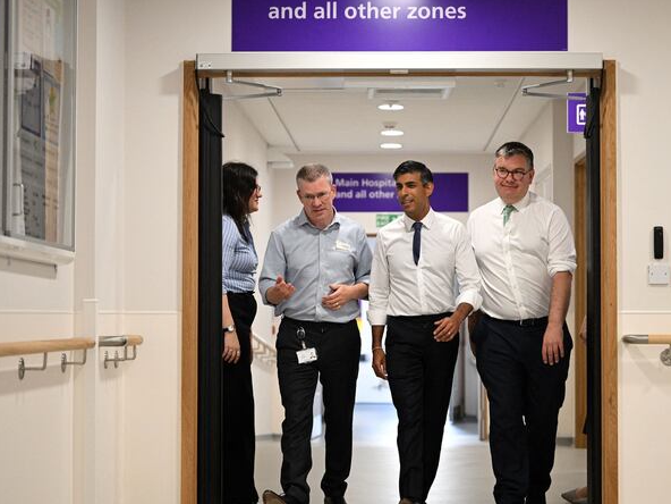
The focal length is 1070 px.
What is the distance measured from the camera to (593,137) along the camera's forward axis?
200 inches

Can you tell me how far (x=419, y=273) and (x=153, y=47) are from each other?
1.68 m

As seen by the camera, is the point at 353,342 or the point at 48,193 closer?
the point at 48,193

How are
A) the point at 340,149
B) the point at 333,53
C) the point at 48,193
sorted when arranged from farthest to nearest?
1. the point at 340,149
2. the point at 333,53
3. the point at 48,193

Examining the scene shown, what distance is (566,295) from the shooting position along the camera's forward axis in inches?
200

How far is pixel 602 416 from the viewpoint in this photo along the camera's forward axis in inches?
198

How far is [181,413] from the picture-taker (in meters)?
5.05

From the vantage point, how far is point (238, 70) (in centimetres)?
505

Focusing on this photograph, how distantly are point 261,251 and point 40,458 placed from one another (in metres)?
6.78

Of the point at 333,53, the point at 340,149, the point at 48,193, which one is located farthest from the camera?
the point at 340,149

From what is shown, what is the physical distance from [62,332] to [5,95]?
1.13 m

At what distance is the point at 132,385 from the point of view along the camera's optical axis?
16.6 ft

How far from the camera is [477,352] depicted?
5333mm

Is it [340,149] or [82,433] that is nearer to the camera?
[82,433]

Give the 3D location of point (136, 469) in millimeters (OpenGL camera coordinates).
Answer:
(-938, -1024, -5055)

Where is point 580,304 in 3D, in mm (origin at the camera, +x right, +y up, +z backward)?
(1971, -423, -8525)

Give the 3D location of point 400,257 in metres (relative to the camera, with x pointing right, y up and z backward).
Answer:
(0.32, -0.03, -5.25)

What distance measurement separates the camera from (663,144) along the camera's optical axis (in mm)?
5031

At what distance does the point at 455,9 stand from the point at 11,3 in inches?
84.4

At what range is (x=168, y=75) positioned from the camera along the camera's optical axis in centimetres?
513

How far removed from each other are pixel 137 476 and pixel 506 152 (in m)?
2.37

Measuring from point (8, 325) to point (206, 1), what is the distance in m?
2.06

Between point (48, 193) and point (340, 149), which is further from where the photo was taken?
point (340, 149)
